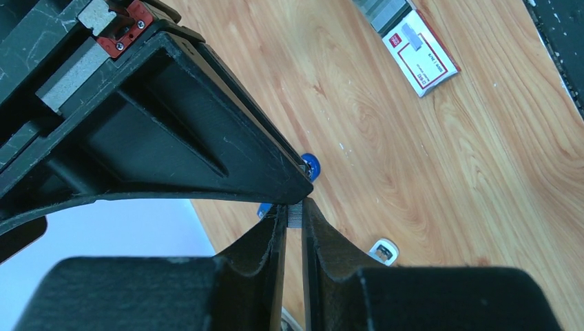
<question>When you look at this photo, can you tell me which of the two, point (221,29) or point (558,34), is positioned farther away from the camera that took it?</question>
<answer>point (221,29)</answer>
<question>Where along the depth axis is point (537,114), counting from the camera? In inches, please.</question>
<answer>around 9.2 inches</answer>
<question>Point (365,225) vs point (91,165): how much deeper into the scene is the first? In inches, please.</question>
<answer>around 10.9 inches</answer>
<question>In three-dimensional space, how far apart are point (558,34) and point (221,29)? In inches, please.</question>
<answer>around 16.0 inches</answer>
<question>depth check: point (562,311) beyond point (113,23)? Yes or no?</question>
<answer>yes</answer>
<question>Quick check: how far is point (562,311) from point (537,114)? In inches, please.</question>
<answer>around 7.1 inches</answer>
